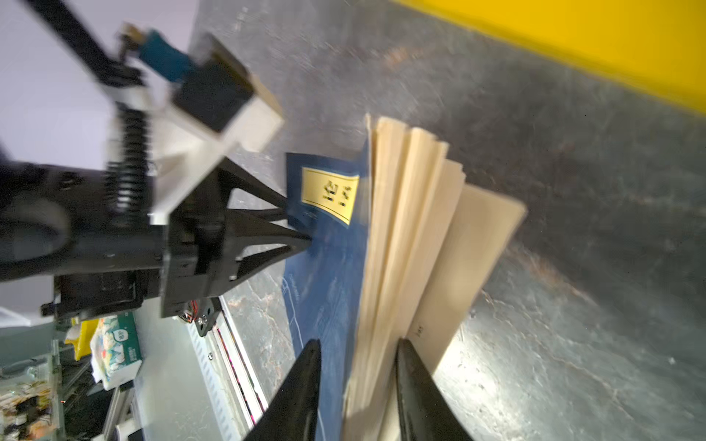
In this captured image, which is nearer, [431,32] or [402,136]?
[402,136]

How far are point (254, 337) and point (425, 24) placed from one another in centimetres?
34.7

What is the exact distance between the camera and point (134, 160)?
123 millimetres

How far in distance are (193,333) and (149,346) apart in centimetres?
23.4

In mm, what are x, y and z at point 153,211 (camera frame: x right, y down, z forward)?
(-114, -1, 138)

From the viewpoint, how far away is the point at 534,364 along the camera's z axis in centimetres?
13.8

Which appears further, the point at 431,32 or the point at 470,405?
the point at 431,32

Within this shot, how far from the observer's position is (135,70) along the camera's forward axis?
112 millimetres

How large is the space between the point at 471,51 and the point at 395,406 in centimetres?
18.5

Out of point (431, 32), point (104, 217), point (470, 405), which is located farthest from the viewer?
point (431, 32)

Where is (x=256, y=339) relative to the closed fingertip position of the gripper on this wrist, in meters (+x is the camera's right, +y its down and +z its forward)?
(-0.122, 0.095, 0.208)

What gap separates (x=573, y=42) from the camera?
12.3cm

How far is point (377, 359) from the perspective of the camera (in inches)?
3.10

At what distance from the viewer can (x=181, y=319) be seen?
437 mm

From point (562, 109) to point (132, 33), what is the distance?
213mm

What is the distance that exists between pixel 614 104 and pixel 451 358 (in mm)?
160

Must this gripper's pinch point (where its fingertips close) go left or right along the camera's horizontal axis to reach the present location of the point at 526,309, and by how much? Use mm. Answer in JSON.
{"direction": "right", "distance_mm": 97}

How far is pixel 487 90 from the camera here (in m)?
0.155

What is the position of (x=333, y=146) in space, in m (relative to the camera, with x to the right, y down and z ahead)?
(-0.022, -0.057, 0.231)

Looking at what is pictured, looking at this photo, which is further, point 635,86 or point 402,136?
point 635,86

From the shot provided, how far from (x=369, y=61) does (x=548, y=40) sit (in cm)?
12.5

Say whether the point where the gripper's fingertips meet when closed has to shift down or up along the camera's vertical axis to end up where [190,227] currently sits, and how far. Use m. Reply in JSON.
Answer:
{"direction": "up", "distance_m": 0.042}

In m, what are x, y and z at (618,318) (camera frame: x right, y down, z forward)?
(0.126, 0.048, 0.119)

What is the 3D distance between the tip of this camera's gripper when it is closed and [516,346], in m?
0.107

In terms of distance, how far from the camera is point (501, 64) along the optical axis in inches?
5.92

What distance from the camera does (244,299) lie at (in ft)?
1.045

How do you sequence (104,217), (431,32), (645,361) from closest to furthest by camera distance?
1. (645,361)
2. (104,217)
3. (431,32)
